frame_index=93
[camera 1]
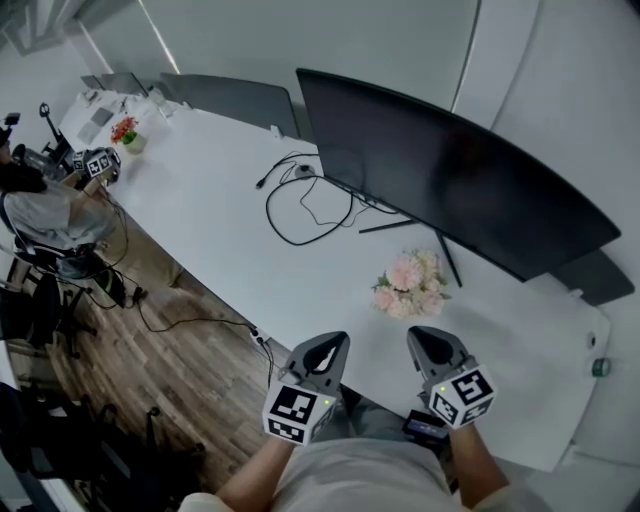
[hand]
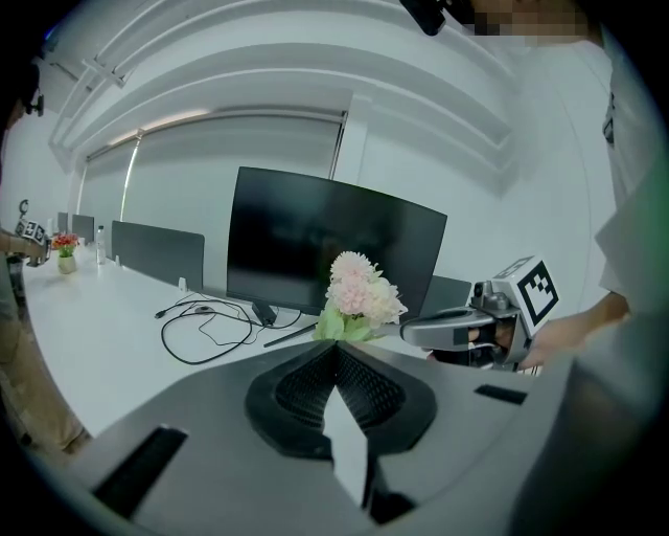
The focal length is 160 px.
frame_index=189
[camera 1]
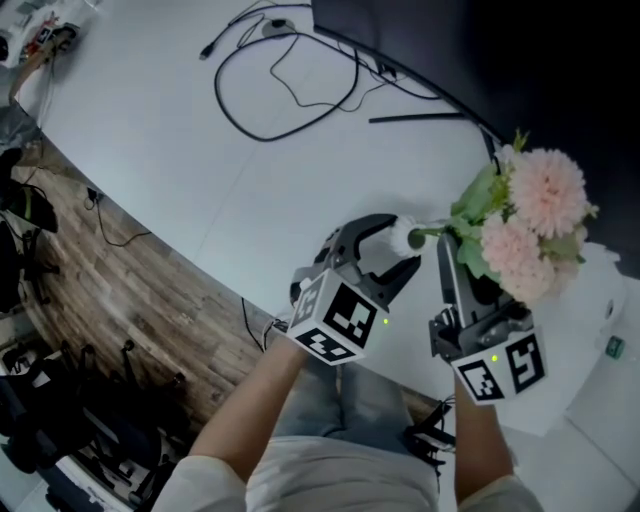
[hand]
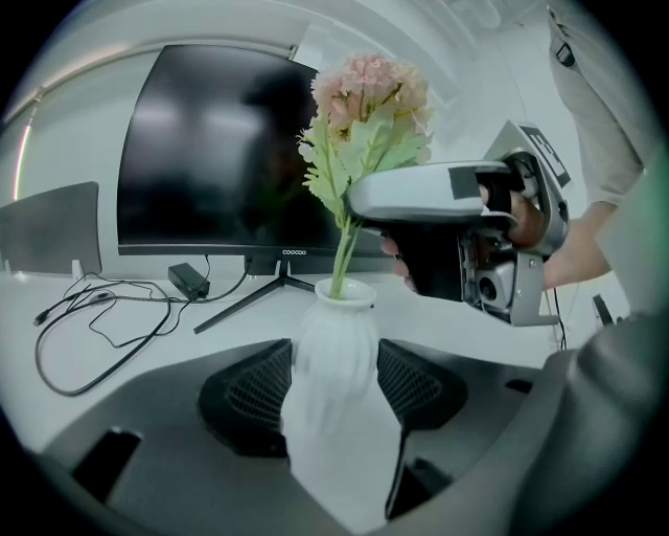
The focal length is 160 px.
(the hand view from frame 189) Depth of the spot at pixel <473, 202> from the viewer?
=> Approx. 6.3 centimetres.
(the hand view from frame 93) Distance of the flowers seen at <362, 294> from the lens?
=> Approx. 17.3 centimetres.
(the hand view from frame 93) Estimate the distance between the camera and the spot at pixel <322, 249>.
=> Approx. 39.3 centimetres.
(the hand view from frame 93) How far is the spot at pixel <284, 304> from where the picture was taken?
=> Approx. 41.8 centimetres.
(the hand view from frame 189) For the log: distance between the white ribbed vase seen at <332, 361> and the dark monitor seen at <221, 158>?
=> Approx. 27.5 centimetres.
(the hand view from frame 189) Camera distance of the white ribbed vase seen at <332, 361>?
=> Approx. 7.5 centimetres.
